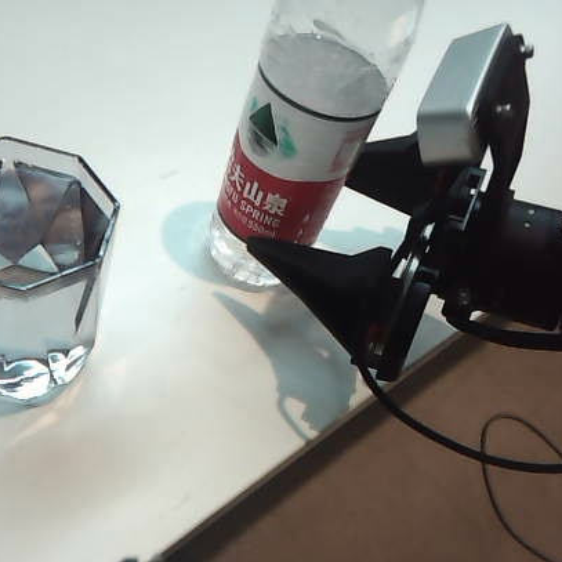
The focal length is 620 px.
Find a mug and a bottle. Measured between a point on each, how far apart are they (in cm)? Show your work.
Mug: pixel (3, 224), depth ≈ 28.3 cm
Bottle: pixel (334, 54), depth ≈ 25.9 cm
Gap across the image ≈ 15.8 cm
Depth gap = 28.3 - 25.9 = 2.4 cm
Distance = √(gap across the image² + depth gap²) = √(15.8² + 2.4²) = 16.0 cm
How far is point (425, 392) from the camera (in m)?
1.235
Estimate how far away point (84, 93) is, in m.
0.452
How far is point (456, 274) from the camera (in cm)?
29.7
